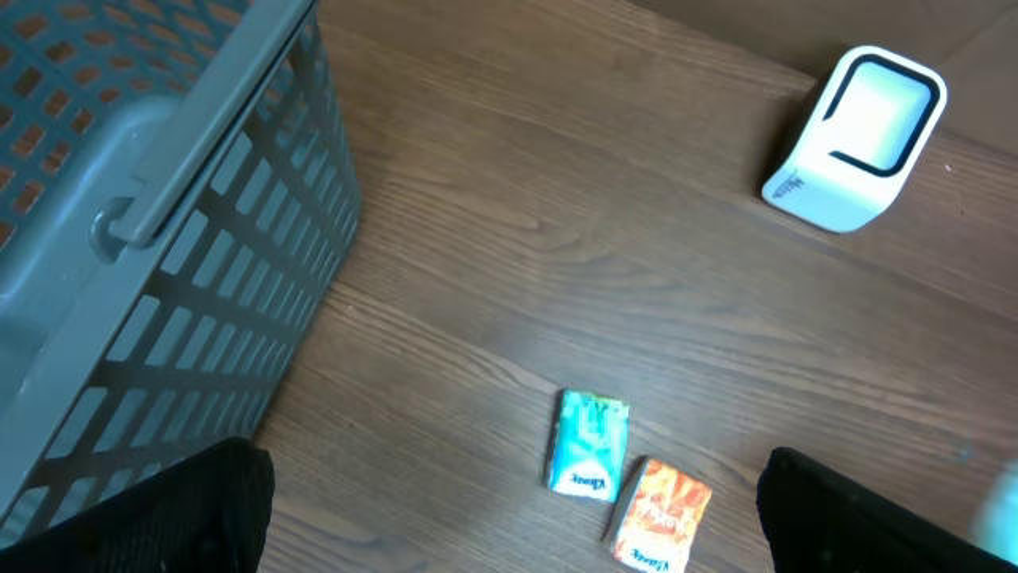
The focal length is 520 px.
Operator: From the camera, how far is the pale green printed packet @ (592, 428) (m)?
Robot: roughly 0.387 m
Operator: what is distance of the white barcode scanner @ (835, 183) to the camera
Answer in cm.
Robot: roughly 41.1 cm
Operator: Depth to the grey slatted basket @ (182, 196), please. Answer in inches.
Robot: roughly 6.4 in
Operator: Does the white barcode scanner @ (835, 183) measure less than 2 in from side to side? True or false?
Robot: false
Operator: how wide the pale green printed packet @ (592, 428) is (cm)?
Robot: roughly 5.3 cm
